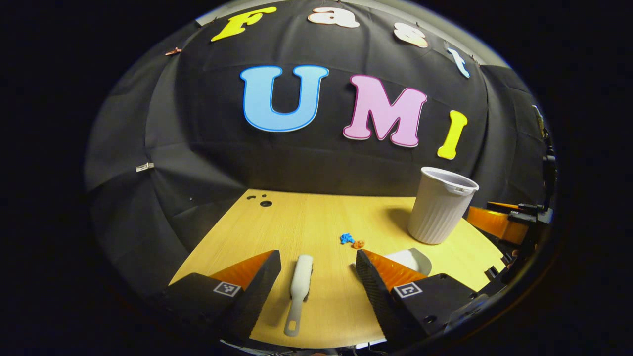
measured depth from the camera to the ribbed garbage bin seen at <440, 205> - 33.6cm
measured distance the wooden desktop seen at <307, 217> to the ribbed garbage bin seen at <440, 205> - 43.8cm
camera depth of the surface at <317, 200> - 67.0cm
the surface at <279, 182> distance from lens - 65.7cm
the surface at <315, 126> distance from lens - 53.4cm
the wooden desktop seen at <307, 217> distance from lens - 54.9cm
